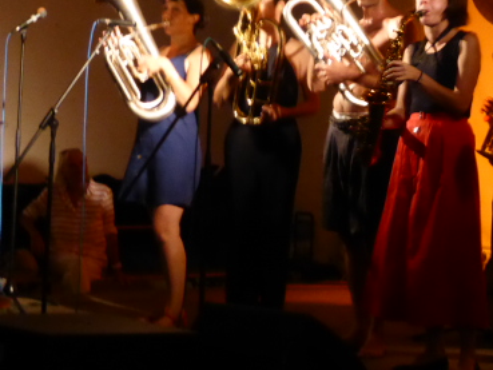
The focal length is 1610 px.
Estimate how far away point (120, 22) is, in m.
7.33
